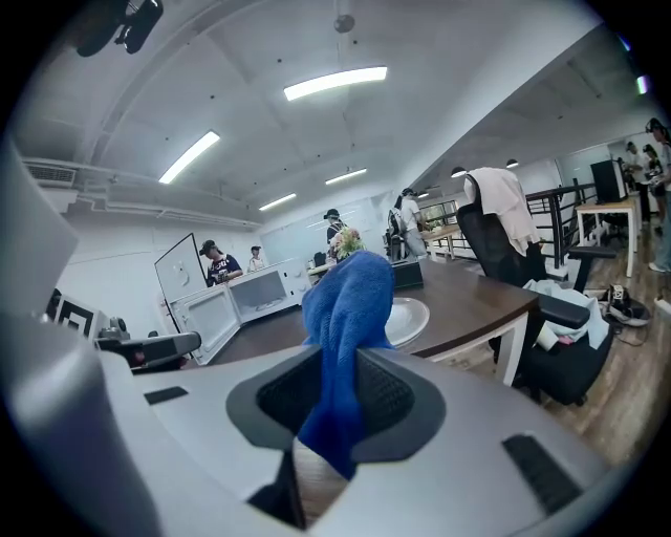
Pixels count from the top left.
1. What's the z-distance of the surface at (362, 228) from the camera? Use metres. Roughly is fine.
5.27
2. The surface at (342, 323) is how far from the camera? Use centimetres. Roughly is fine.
11
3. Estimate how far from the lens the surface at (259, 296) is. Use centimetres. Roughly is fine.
95
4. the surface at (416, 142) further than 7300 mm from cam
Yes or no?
no
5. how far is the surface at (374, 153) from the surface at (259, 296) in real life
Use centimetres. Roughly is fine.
562
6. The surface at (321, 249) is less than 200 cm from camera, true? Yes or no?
no
